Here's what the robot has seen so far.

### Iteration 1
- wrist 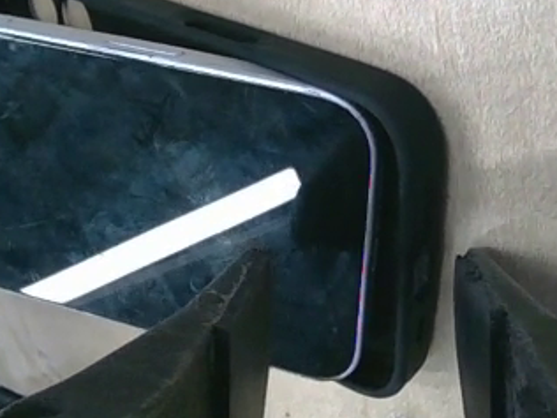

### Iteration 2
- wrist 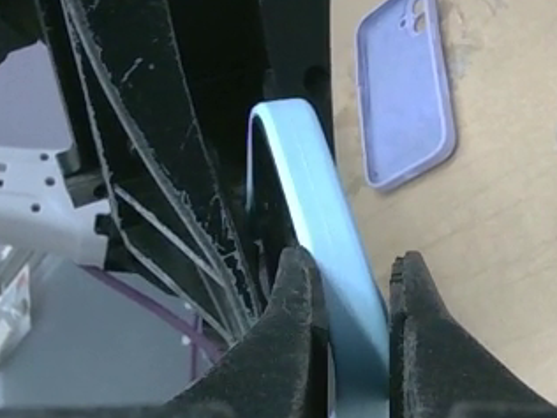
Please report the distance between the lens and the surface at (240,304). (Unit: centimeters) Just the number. 20.2
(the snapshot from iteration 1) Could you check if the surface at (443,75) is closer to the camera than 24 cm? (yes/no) yes
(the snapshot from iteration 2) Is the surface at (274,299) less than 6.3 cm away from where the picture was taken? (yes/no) no
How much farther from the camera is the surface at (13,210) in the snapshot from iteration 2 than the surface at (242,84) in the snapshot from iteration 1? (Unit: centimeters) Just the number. 32.3
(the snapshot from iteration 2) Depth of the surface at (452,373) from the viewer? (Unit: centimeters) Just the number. 8.6
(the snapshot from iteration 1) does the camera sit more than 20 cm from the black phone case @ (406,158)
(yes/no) no
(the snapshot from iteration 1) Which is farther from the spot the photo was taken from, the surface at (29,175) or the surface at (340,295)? surface at (29,175)
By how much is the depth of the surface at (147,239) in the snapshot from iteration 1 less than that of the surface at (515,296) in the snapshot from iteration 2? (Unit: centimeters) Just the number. 23.7
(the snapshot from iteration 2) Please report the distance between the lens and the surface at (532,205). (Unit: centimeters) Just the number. 42.3
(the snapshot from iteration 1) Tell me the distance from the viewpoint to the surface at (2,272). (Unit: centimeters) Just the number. 20.6
